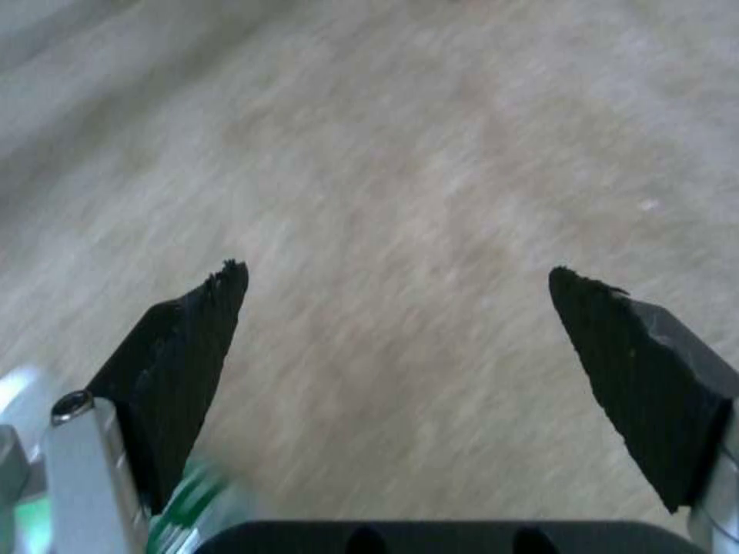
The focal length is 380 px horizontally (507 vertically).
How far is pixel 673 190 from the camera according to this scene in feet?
1.078

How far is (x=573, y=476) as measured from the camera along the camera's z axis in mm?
221

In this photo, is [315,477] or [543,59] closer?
[315,477]

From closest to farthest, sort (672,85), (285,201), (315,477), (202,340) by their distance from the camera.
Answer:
(202,340) < (315,477) < (285,201) < (672,85)

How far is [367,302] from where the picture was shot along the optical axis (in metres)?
0.266

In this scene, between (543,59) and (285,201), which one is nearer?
(285,201)

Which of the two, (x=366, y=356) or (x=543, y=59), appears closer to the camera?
(x=366, y=356)

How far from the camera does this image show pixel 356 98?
362 millimetres

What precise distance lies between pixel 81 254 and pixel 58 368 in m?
0.069

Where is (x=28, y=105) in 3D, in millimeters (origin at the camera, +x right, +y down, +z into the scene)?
(-310, -117, 337)

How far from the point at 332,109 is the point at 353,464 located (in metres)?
0.243

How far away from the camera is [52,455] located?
2.38 inches

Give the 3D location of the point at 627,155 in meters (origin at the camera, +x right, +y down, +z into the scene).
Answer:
(0.239, -0.084, 0.346)

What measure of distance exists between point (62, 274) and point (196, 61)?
0.657 feet

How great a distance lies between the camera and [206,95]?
35.3cm

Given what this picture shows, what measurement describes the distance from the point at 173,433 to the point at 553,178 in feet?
1.094

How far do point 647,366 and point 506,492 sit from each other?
0.506 ft

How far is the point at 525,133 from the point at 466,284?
15.0 cm

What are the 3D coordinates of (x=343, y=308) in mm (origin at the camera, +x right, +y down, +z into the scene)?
(-19, 16, 263)

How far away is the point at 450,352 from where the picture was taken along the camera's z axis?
252 mm

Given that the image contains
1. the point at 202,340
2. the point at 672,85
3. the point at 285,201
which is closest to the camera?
the point at 202,340

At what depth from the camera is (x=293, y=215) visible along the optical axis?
29.7cm

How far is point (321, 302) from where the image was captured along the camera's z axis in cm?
26.4
